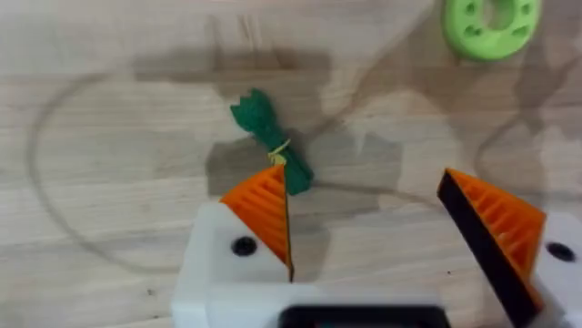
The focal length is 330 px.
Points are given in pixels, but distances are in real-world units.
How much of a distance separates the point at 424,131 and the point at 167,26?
256 mm

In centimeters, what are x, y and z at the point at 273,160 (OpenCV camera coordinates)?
(-1.4, -0.6, 29.4)

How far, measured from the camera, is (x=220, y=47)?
0.283 m

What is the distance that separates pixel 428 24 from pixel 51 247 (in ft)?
1.304

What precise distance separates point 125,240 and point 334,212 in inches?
7.76

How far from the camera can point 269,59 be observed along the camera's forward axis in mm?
292

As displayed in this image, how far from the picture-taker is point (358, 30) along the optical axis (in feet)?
0.991

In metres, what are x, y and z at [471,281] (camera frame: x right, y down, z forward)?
(0.211, 0.131, 0.382)

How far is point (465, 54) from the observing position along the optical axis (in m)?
0.318

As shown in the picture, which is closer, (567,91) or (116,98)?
(116,98)

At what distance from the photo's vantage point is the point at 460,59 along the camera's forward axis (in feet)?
1.069

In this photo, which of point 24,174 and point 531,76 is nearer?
point 24,174

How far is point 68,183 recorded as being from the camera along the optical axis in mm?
281

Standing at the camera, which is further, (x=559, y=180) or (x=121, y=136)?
(x=559, y=180)

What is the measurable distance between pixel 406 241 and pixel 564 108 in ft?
0.735

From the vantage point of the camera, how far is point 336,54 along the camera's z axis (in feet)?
0.991

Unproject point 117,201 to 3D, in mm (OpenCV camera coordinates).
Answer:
(-150, 30, 291)

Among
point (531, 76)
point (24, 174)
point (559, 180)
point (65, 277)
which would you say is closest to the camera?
point (24, 174)

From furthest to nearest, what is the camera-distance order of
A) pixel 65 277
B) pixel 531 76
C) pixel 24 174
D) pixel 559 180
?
pixel 559 180 → pixel 531 76 → pixel 65 277 → pixel 24 174

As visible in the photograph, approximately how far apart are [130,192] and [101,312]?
0.395ft

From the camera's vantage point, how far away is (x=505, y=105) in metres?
0.344

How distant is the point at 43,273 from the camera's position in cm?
29.2

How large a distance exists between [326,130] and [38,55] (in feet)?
0.800
